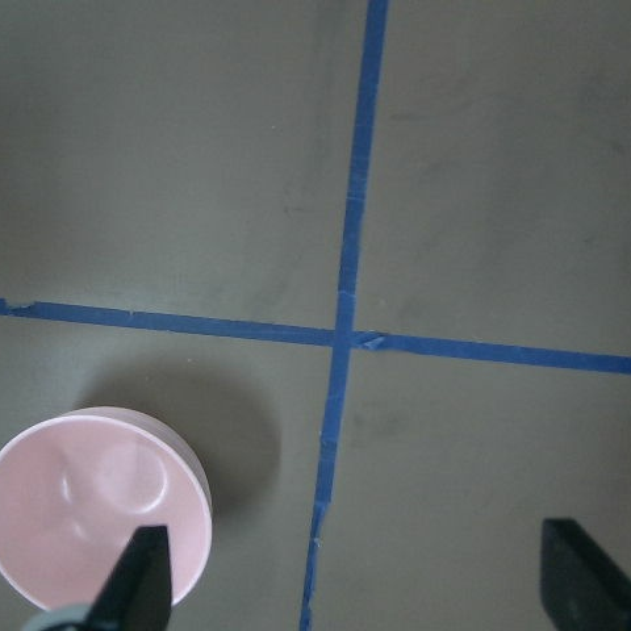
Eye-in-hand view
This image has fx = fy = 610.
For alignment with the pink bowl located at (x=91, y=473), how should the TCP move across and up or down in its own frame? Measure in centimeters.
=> 13.9 cm to the left / 5.4 cm down.
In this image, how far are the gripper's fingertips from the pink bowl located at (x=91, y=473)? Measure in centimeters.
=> 24.1 cm.
